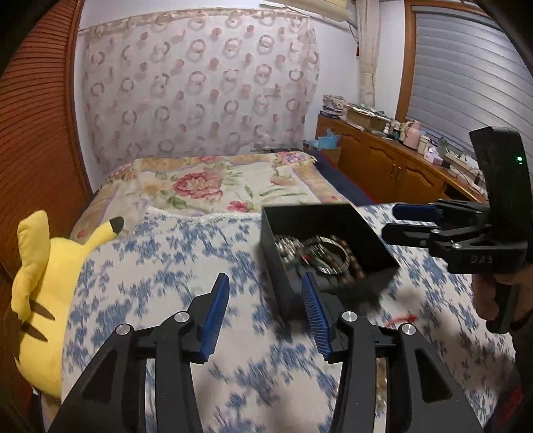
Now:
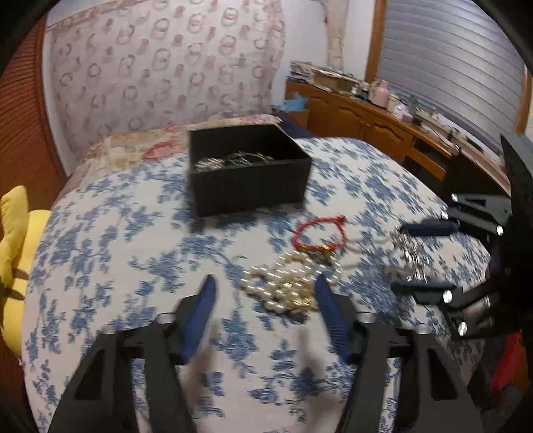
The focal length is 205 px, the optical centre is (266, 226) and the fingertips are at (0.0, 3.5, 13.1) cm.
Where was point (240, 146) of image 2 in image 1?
[315, 226]
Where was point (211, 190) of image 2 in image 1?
[299, 297]
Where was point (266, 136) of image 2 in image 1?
[342, 216]
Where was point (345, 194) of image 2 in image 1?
[409, 283]
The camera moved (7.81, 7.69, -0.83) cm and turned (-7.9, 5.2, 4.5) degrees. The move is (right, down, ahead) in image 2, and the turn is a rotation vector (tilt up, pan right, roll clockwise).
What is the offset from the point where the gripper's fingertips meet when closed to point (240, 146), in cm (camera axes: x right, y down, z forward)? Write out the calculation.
In image 1: (315, 226)
Lens distortion: small
Corrected for the turn = (315, 226) rotated by (7.9, -5.2, -4.5) degrees = (295, 195)
Disparity in x = 295 - 240 = 55 px
Pixels from centre = 295 - 266 = 29 px
Depth = (focal length * move right - pixels from centre * move ahead) / disparity = (205 * 7.81 - 29 * (-0.83)) / 55 = (1601.05 - (-24.07)) / 55 = 1625.12 / 55 = 29.5 cm
Right of the camera ~ -3.9 cm
Down from the camera ~ -12.3 cm
Offset = (right, down, depth) - fingertips = (-3.9, -12.3, 29.5) - (0.0, 3.5, 13.1) = (-3.9, -15.8, 16.4) cm
Between the fingers? no
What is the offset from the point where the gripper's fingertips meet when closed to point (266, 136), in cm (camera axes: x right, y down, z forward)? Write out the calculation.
In image 1: (342, 216)
Lens distortion: small
Corrected for the turn = (342, 216) rotated by (7.9, -5.2, -4.5) degrees = (321, 183)
Disparity in x = 321 - 266 = 55 px
Pixels from centre = 321 - 266 = 55 px
Depth = (focal length * move right - pixels from centre * move ahead) / disparity = (205 * 7.81 - 55 * (-0.83)) / 55 = (1601.05 - (-45.65)) / 55 = 1646.7 / 55 = 29.9 cm
Right of the camera ~ 0.0 cm
Down from the camera ~ -14.2 cm
Offset = (right, down, depth) - fingertips = (0.0, -14.2, 29.9) - (0.0, 3.5, 13.1) = (0.0, -17.7, 16.8) cm
Between the fingers? no
